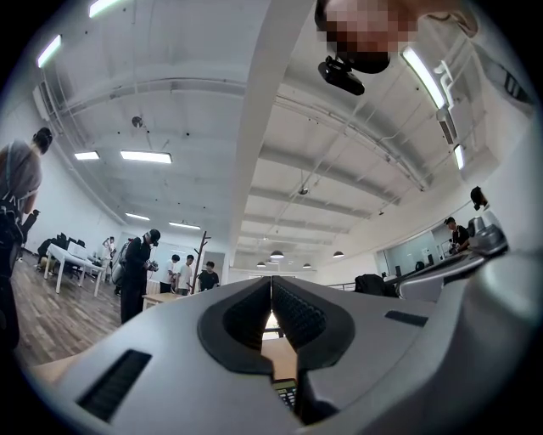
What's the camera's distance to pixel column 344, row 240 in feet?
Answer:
21.7
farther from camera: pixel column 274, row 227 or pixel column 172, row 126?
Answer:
pixel column 274, row 227
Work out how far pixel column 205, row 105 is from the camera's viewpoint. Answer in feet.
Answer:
6.0
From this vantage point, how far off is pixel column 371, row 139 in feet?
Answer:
6.6
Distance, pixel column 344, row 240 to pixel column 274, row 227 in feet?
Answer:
13.5
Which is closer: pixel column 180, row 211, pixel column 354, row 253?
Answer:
pixel column 180, row 211
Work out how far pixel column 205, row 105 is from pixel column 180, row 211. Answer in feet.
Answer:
15.8
